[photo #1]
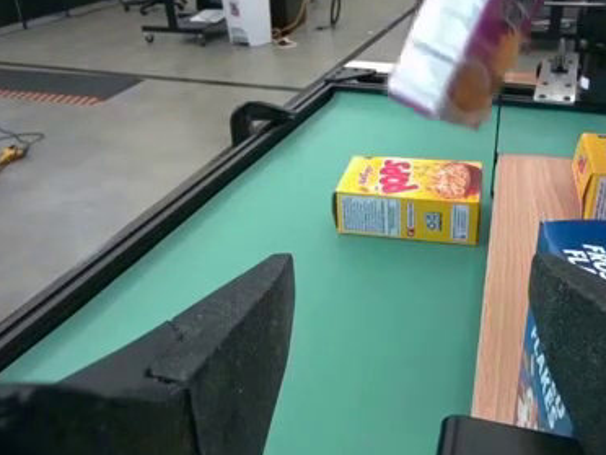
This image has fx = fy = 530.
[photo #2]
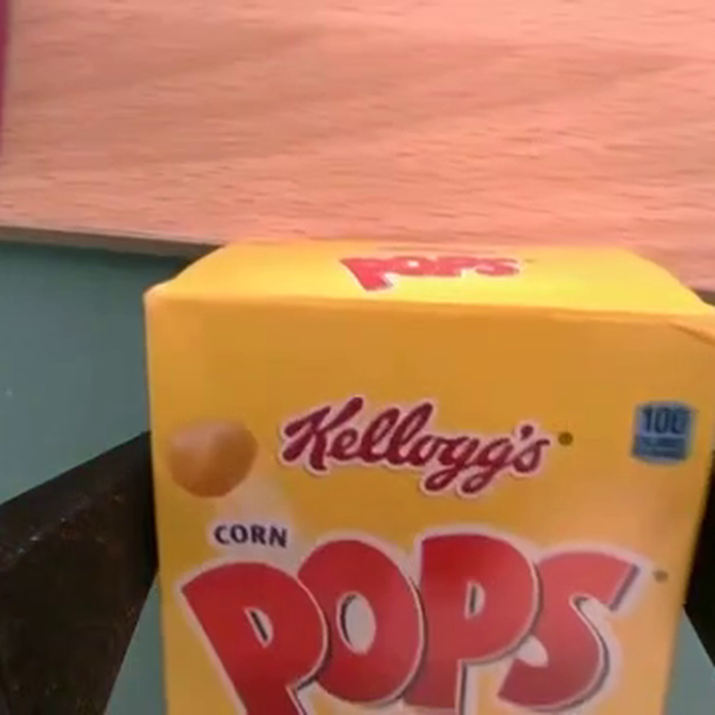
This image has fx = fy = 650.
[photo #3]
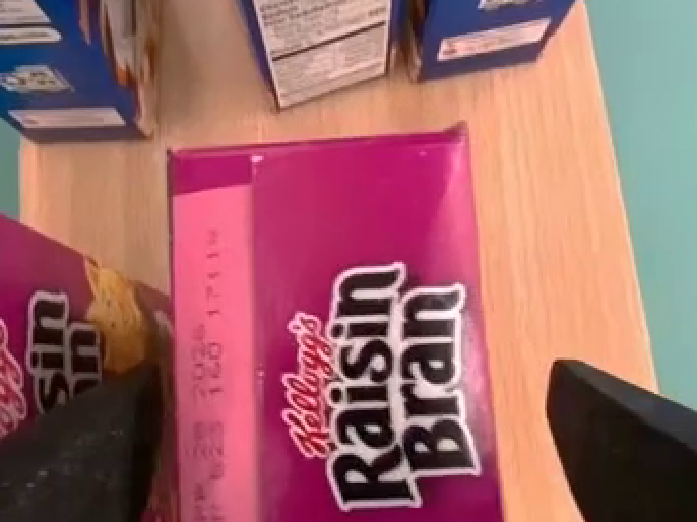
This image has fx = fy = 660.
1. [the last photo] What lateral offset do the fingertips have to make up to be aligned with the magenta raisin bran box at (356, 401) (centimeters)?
0.5 cm left
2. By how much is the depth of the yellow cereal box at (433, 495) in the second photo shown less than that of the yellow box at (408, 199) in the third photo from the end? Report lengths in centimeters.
34.5 cm
